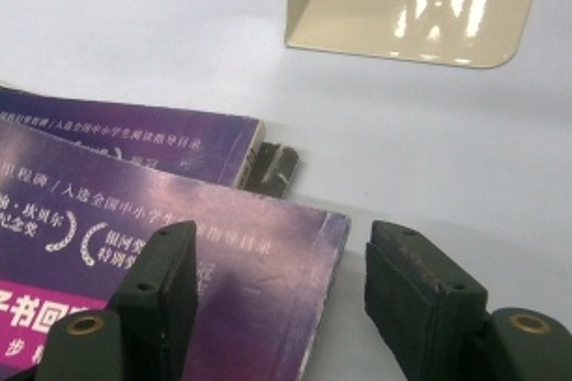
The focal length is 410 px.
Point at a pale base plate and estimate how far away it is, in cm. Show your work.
Location: (408, 28)
Edges: (285, 34), (522, 34)
Size in pixels = 522 - 285 = 237 px
Actual size ~ 8.8 cm
Depth = focal length * actual size / size in pixels = 410 * 8.8 / 237 = 15.2 cm
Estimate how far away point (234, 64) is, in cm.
17.7
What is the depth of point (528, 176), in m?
0.12
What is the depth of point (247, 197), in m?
0.12
